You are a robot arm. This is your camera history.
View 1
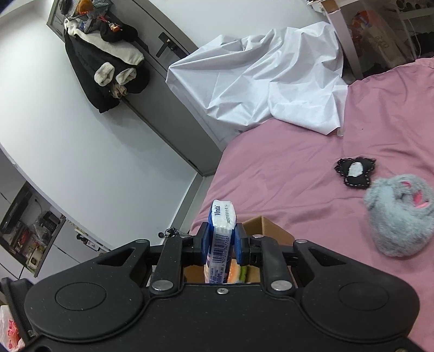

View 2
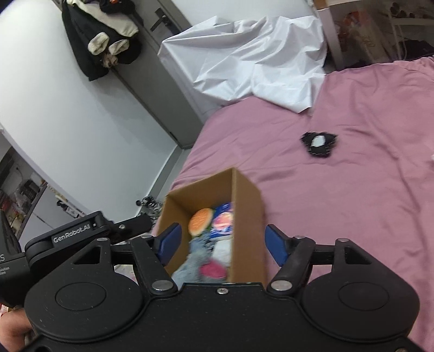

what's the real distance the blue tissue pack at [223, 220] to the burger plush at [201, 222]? 0.047 m.
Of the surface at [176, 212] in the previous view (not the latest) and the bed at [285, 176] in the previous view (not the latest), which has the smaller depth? The bed at [285, 176] in the previous view (not the latest).
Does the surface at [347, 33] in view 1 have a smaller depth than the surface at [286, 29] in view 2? Yes.
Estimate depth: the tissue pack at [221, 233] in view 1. 0.122 m.
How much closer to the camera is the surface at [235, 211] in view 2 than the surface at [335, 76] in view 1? 0.234 m.
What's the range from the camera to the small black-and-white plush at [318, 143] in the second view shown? 0.334 m.
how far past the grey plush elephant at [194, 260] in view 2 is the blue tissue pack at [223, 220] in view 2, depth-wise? 0.080 m.
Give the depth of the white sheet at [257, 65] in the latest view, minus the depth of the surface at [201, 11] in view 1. -0.117 m.
